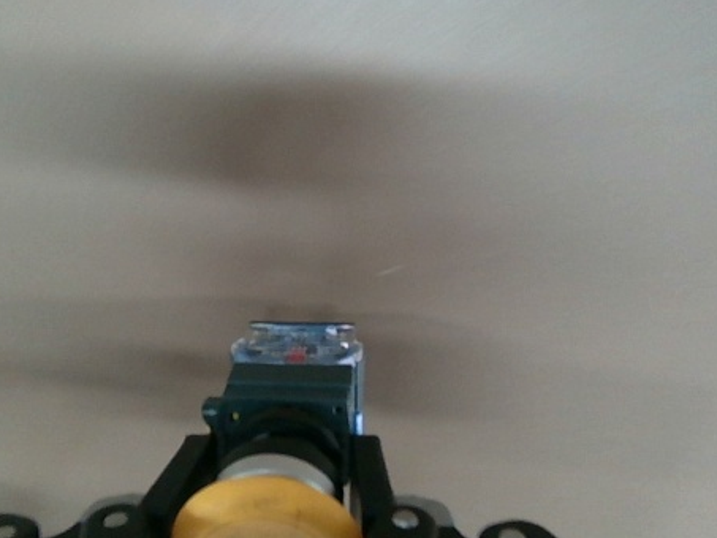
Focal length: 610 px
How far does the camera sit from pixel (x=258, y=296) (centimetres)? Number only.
20.5
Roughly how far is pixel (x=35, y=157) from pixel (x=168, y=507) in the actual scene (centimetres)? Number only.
12.5
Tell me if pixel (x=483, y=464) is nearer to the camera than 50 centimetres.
yes
